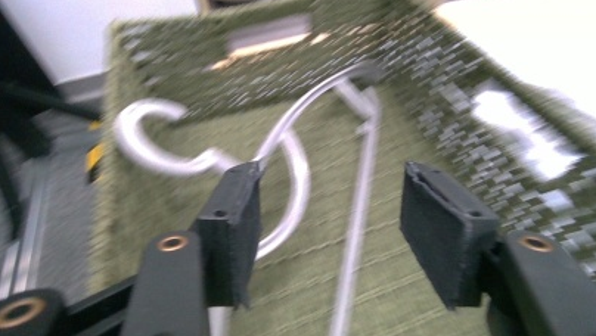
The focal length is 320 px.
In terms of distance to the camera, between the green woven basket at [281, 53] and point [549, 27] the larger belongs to point [549, 27].
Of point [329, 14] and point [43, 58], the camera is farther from point [43, 58].
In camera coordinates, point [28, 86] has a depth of 100 centimeters.
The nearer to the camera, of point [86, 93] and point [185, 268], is point [185, 268].
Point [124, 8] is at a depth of 116 centimeters.
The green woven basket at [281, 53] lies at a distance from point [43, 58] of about 128 centimeters.
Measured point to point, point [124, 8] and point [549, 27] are 128 centimeters apart.
